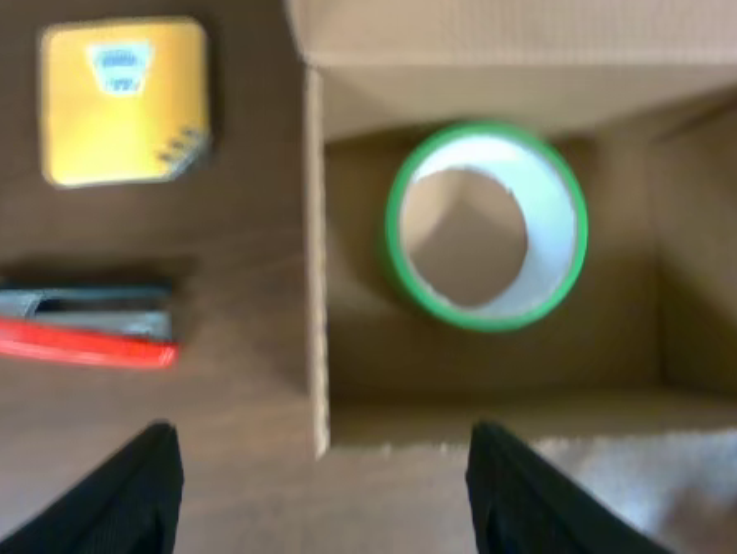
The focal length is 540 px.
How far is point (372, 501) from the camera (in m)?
0.272
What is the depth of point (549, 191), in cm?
25.2
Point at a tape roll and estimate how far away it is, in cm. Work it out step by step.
Position in the image: (489, 149)
Opposite edges: (486, 123), (486, 331)
Span in the image = 331 - 123 = 208 px
Physical span ≈ 9.3 cm
Depth = focal length * physical span / span in the image = 540 * 9.3 / 208 = 24.1 cm
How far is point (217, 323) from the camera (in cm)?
27.5
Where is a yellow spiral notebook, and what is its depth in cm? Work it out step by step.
Position in the image: (123, 66)
Opposite edges: (41, 105), (206, 99)
Span in the image = sqrt((206 - 41)^2 + (105 - 99)^2) = 165 px
Physical span ≈ 8.2 cm
Depth = focal length * physical span / span in the image = 540 * 8.2 / 165 = 26.8 cm
